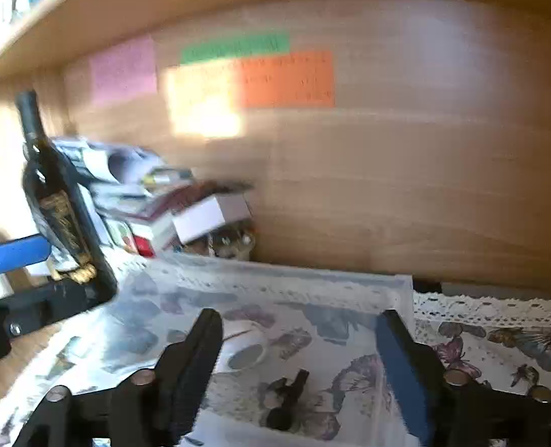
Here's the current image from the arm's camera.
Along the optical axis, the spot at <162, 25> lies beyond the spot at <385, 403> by 108 mm.
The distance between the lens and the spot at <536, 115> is 230 mm.
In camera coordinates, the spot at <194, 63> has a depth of 347 mm.
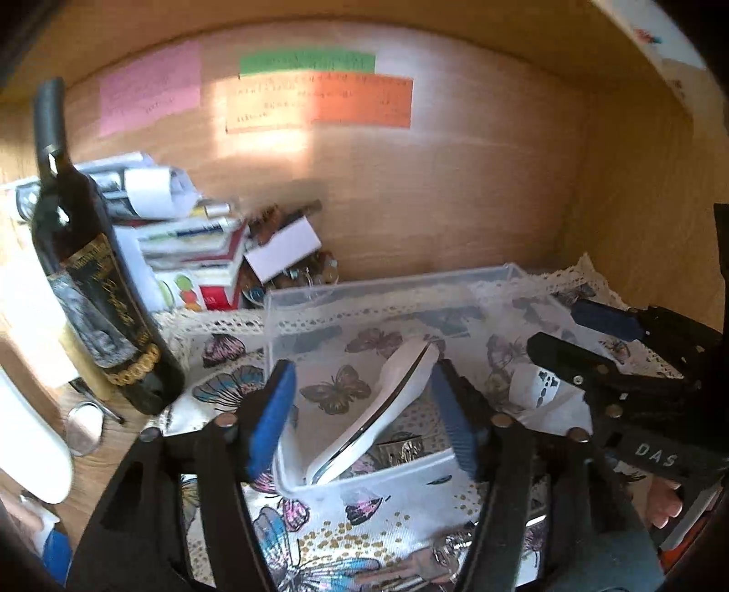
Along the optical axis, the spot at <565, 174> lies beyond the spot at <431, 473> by 179 mm.
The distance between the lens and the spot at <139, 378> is 165 mm.
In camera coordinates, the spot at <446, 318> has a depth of 312 mm.
